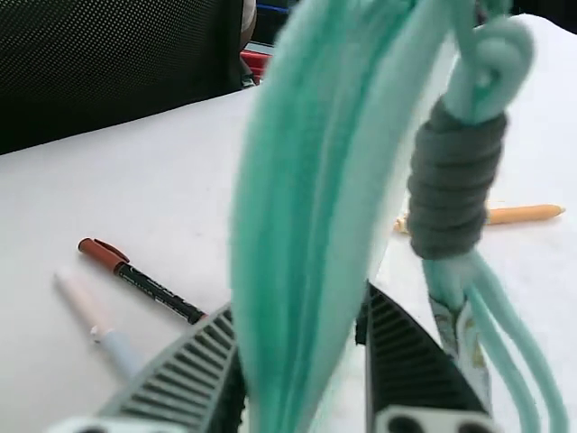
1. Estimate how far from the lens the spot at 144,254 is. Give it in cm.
~32.4 cm
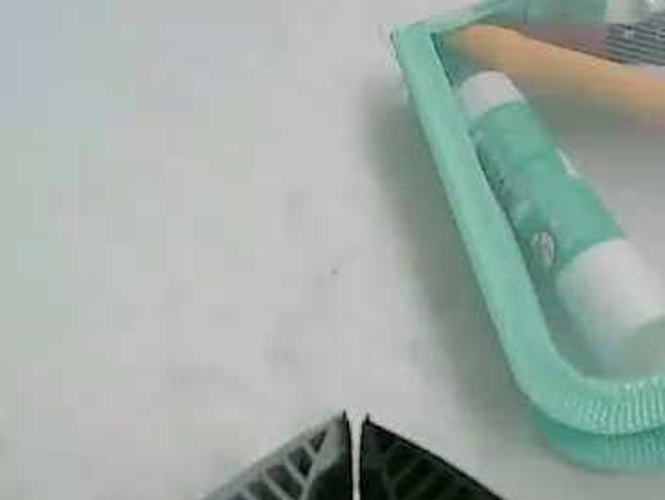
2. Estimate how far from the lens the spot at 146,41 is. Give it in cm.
~31.7 cm
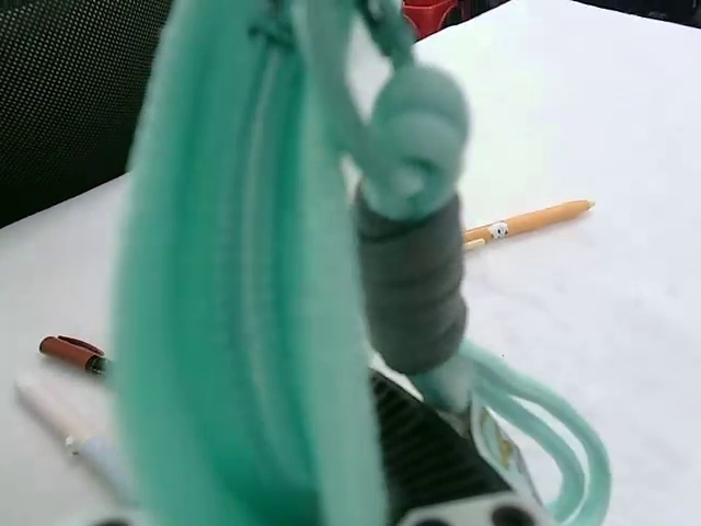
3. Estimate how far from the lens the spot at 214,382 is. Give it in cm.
~11.5 cm
